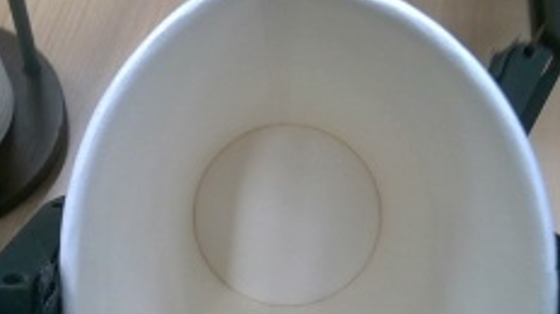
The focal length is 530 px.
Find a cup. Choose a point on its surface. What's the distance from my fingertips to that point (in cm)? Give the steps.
Where the fingertips would meet: at (266, 226), depth ≈ 11.2 cm
Cup: at (288, 291), depth ≈ 13.1 cm
Ahead = object depth − fingertip depth = 13.1 − 11.2 = 1.9 cm
Right of the fingertips ≈ 0.7 cm
Down from the fingertips ≈ 1.6 cm
Total distance = √(ahead² + right² + down²) = √(1.9² + 0.7² + 1.6²) = 2.6 cm
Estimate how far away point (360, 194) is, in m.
0.12
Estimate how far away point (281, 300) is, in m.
0.13
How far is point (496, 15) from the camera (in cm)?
30.8
